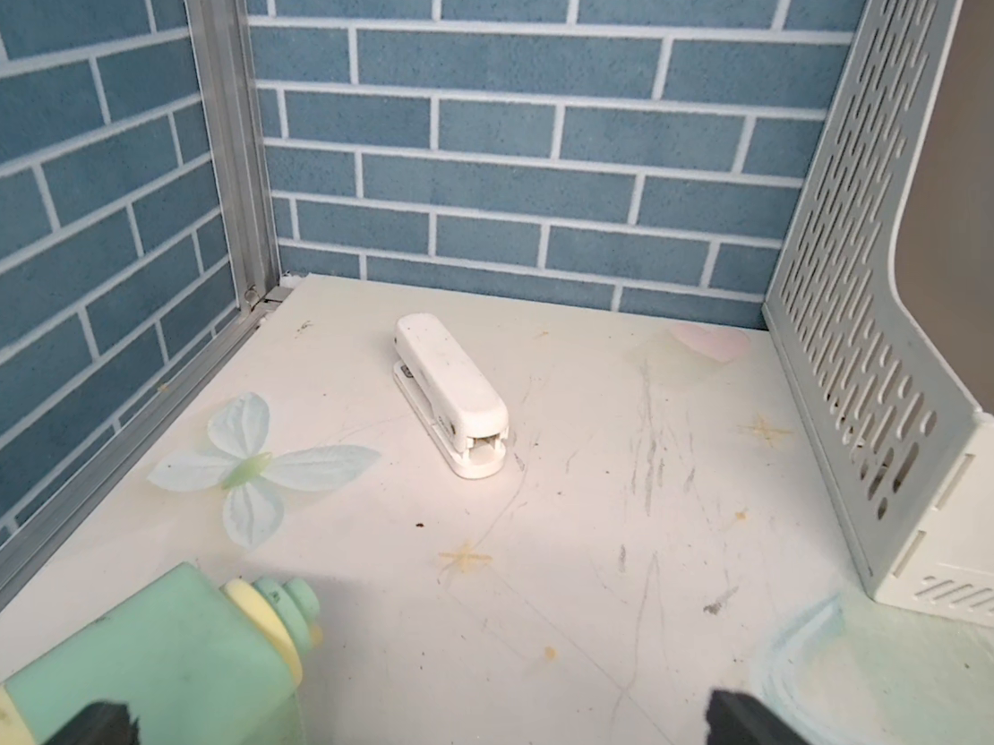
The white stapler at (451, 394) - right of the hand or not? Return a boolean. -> True
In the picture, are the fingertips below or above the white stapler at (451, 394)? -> In the picture, the fingertips are below the white stapler at (451, 394).
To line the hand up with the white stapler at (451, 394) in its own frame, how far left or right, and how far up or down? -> Move 0.7 inches to the right and 2.7 inches down.
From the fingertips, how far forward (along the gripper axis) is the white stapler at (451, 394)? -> Looks like 8.4 inches.
